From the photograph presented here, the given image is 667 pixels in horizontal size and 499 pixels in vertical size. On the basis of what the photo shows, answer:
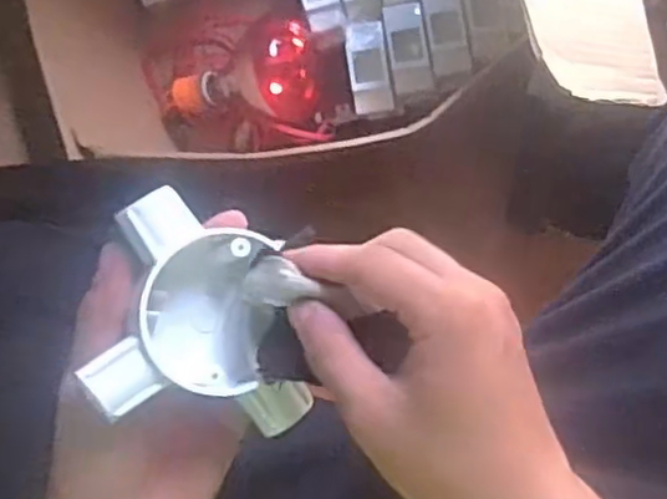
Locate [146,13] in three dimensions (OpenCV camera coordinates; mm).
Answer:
(-223, -298, 1005)

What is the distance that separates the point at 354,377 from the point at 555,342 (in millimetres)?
210

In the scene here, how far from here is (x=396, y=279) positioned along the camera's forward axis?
0.292 m

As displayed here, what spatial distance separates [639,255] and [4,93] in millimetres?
616

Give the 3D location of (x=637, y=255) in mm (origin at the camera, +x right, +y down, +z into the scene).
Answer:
(188, 4, 452)

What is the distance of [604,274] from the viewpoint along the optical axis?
460 millimetres

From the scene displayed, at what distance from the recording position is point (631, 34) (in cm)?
70.8

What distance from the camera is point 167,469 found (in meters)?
0.354

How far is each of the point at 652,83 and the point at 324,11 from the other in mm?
391

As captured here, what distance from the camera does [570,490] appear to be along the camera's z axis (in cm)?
28.4

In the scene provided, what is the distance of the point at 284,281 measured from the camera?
0.315 meters

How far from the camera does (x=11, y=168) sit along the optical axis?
801 mm

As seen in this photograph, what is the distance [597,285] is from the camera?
0.459 meters

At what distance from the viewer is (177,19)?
99.7 centimetres

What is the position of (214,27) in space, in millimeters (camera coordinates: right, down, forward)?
(-139, -278, 988)
